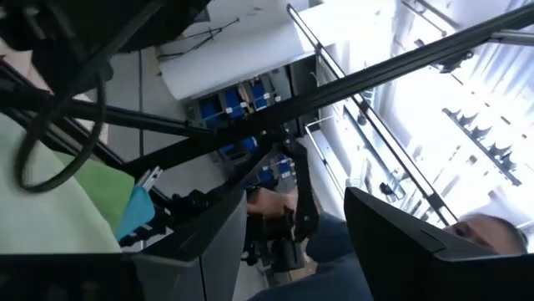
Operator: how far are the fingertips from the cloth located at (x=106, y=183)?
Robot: Around 42.5 cm.
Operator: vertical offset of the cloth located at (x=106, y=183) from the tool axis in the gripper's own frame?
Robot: Down 13.8 cm.
